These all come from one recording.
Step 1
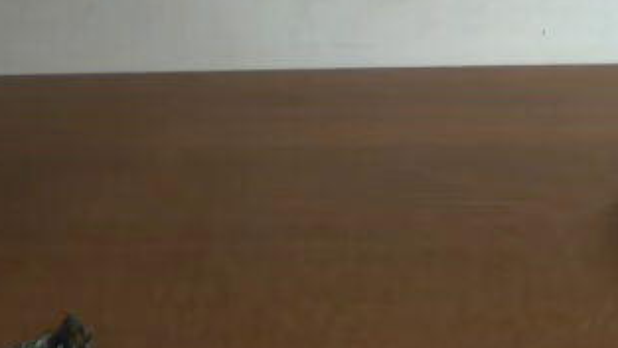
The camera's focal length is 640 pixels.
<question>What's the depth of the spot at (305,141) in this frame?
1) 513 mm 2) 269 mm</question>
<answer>1</answer>
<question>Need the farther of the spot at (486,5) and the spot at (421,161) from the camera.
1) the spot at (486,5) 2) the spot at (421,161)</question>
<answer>1</answer>
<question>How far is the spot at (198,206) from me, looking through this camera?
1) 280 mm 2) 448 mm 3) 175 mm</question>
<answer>2</answer>
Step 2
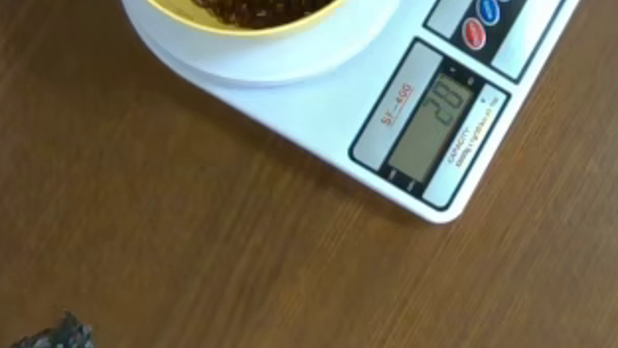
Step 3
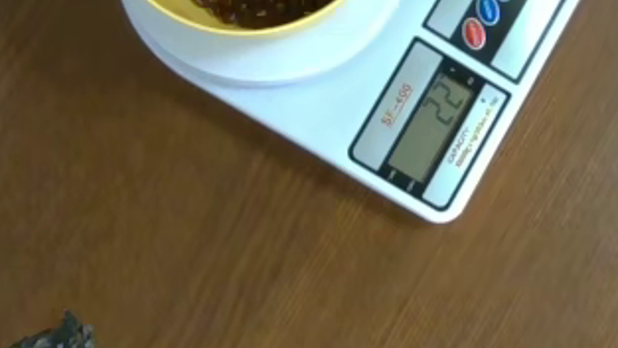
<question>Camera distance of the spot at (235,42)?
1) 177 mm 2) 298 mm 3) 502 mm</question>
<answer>2</answer>
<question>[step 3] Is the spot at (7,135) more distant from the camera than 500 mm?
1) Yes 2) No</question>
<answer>2</answer>
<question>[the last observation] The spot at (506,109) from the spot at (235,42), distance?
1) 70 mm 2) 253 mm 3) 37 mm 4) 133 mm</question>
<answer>4</answer>
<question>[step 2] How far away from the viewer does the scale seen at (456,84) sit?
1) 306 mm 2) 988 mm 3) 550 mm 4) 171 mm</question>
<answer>1</answer>
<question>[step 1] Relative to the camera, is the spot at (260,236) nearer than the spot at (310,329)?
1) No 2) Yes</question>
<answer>1</answer>
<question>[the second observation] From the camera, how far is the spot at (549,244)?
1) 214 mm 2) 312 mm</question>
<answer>2</answer>
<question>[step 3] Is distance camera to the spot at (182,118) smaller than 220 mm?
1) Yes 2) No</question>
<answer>2</answer>
